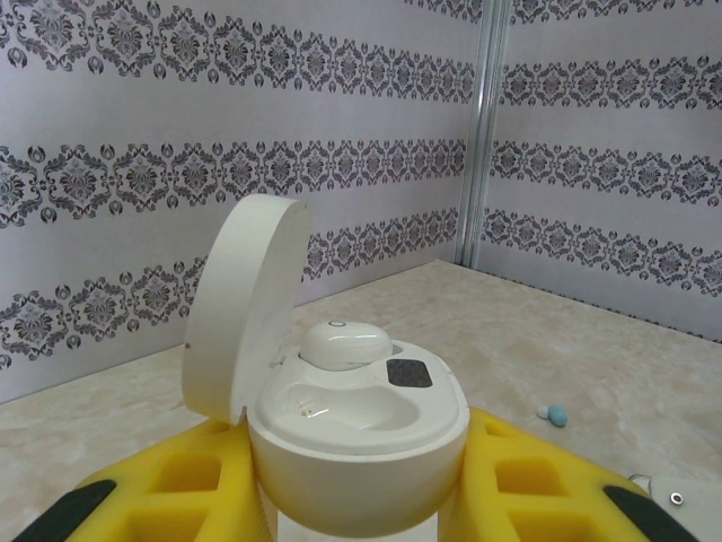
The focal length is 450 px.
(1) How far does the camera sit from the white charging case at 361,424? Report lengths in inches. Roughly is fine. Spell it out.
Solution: three inches
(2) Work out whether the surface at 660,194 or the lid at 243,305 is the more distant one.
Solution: the surface at 660,194
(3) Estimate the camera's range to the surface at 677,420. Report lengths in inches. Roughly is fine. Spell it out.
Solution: seventeen inches
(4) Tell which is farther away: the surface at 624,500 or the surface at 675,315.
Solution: the surface at 675,315
